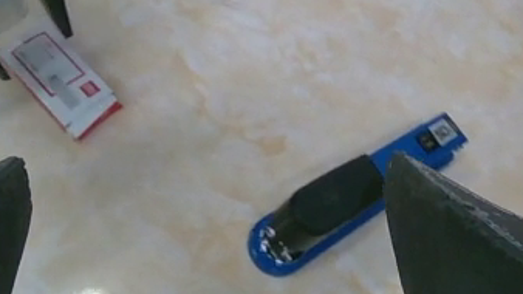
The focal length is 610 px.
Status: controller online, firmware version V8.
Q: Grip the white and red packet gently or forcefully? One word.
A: Gently
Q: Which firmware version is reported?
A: The firmware version is V8.
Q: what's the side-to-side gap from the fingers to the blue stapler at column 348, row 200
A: Right by 69 mm
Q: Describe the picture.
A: A blue and black stapler and a small white and red packet lie on a cream marbled surface, with dark gripper fingers at the edges.
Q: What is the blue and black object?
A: A stapler
